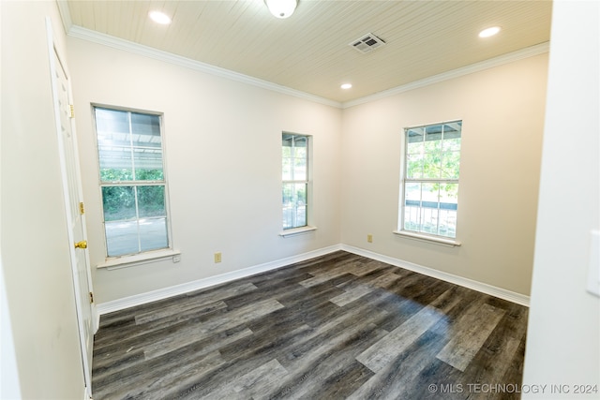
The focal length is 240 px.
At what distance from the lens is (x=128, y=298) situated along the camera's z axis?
254cm

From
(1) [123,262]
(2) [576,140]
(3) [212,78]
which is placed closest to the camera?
(2) [576,140]

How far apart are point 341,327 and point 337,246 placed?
235 cm

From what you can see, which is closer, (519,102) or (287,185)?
(519,102)

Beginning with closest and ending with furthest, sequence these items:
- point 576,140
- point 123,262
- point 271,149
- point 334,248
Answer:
point 576,140, point 123,262, point 271,149, point 334,248

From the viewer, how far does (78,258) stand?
5.22 feet

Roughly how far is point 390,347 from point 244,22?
9.86 ft

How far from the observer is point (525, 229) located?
259cm

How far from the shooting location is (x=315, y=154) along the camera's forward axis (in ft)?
13.3

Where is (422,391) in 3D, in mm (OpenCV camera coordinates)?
(809, 1265, 1593)

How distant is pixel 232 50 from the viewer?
2.51 metres

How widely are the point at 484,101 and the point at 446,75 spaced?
0.58 meters

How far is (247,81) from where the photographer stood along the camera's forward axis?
319cm

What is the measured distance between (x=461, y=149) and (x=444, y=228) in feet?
3.47

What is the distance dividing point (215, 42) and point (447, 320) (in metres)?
3.56

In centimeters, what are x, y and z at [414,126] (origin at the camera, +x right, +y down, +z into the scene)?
(164, -105, 344)

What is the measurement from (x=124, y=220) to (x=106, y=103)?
3.84 ft

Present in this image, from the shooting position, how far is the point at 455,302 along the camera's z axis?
2705mm

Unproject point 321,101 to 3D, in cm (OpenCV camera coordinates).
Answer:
(35, -165, 404)

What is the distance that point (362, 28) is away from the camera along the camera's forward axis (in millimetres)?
2154

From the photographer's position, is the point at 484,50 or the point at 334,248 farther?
the point at 334,248

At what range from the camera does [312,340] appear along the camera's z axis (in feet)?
6.84

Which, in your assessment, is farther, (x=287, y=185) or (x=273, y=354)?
(x=287, y=185)
